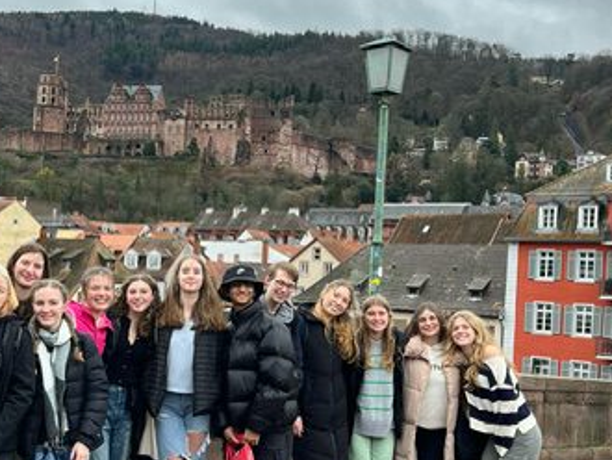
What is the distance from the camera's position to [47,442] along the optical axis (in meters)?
4.57

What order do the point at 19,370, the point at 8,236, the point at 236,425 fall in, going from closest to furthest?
the point at 19,370, the point at 236,425, the point at 8,236

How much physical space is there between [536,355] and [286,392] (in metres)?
41.5

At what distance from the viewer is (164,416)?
5.27 m

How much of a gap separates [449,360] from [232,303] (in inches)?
60.5

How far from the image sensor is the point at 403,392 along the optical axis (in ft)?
20.1

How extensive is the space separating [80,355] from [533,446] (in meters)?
2.91

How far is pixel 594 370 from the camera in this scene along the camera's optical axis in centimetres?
4388

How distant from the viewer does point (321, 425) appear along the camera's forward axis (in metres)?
5.66

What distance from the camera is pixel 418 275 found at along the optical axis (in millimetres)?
50169

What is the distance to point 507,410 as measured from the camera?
5866 mm

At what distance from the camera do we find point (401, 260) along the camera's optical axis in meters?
52.0

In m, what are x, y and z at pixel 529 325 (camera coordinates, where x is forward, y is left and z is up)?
(45.48, -10.53, -4.55)

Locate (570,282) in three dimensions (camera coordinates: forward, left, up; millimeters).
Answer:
(44943, -12239, -2493)

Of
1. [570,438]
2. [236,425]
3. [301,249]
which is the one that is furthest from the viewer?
[301,249]

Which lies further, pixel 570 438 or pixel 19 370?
pixel 570 438

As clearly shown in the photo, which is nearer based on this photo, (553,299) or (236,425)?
(236,425)

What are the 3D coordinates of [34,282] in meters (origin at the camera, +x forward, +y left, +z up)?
(4.95, 1.45, -0.28)

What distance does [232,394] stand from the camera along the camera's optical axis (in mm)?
5210

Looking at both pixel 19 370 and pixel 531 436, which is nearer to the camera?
pixel 19 370

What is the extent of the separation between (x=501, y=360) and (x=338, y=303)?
110 centimetres

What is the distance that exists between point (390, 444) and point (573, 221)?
41.2m

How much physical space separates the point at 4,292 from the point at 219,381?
1.41 metres
